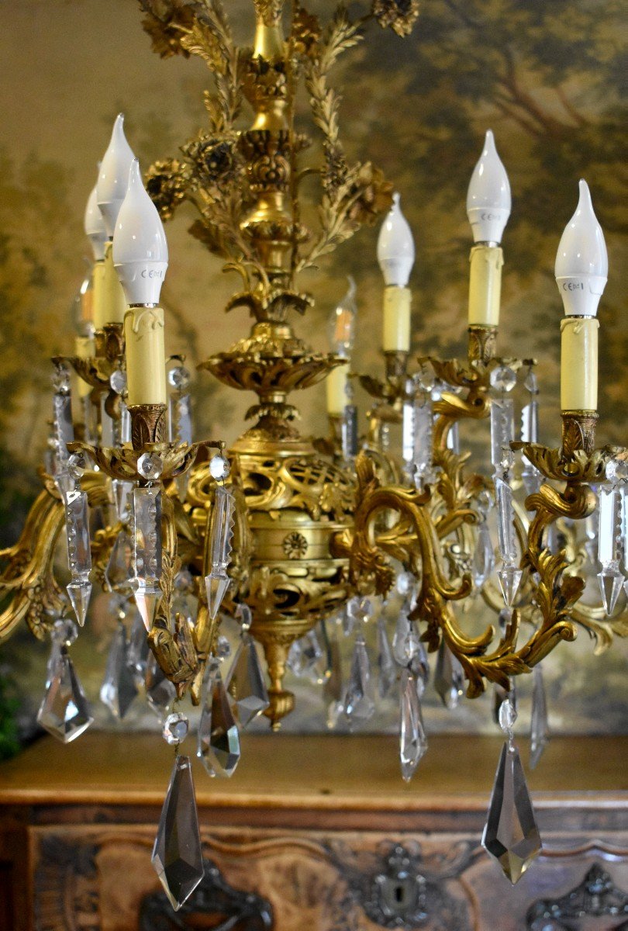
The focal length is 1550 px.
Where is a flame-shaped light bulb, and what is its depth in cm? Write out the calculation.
Location: (139, 243)
Endpoints: (134, 158), (143, 303)
Size in pixels = √((143 − 134)² + (303 − 158)²) = 145 px
Actual size ≈ 9.7 cm
Depth = focal length × actual size / size in pixels = 1550 × 9.7 / 145 = 103.7 cm
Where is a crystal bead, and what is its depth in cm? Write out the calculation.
Location: (178, 838)
Endpoints: (175, 911), (181, 756)
Size in pixels = √((181 − 175)² + (911 − 756)²) = 155 px
Actual size ≈ 11.1 cm
Depth = focal length × actual size / size in pixels = 1550 × 11.1 / 155 = 111.0 cm
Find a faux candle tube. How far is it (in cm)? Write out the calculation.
Location: (145, 355)
Endpoints: (143, 307), (147, 403)
Size in pixels = √((147 − 143)² + (403 − 307)²) = 96 px
Actual size ≈ 6.4 cm
Depth = focal length × actual size / size in pixels = 1550 × 6.4 / 96 = 103.3 cm
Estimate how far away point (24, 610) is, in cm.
127.9
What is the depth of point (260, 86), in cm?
134.2
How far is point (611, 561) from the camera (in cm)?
109.6
